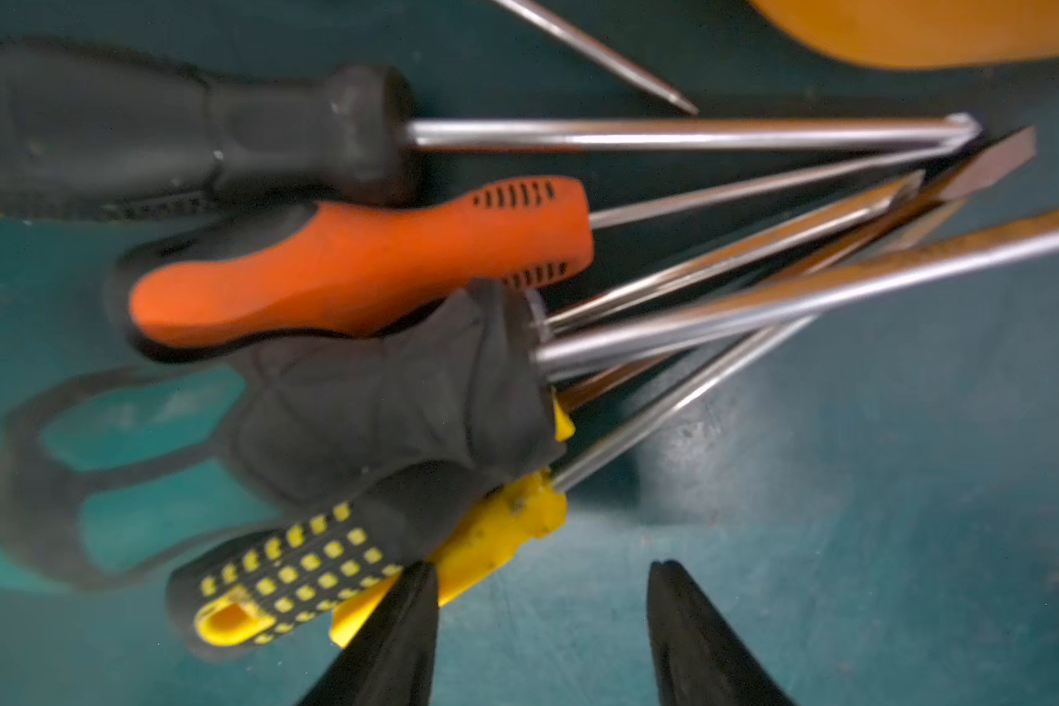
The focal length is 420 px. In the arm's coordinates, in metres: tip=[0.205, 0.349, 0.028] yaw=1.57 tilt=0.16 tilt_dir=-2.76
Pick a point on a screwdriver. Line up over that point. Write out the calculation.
Screwdriver: at (68, 131)
Where the gripper would land: (532, 520)
Error right in the image ~ -0.066 m
Error up in the image ~ 0.087 m
Image right, in the arm's axes = (cos(yaw), sin(yaw)) = (cos(1.57), sin(1.57)) = (0.001, 1.000)
Image up, in the arm's axes = (-sin(yaw), cos(yaw)) = (-1.000, 0.001)
Move = error right * image right + error up * image up = -0.066 * (0.001, 1.000) + 0.087 * (-1.000, 0.001) = (-0.087, -0.066) m
New position = tip + move = (0.205, 0.349) + (-0.087, -0.066) = (0.118, 0.283) m
Distance to move = sqrt((-0.087)**2 + (-0.066)**2) = 0.109 m
Lined up already (within 0.02 m)? 0.109 >= 0.02, so no
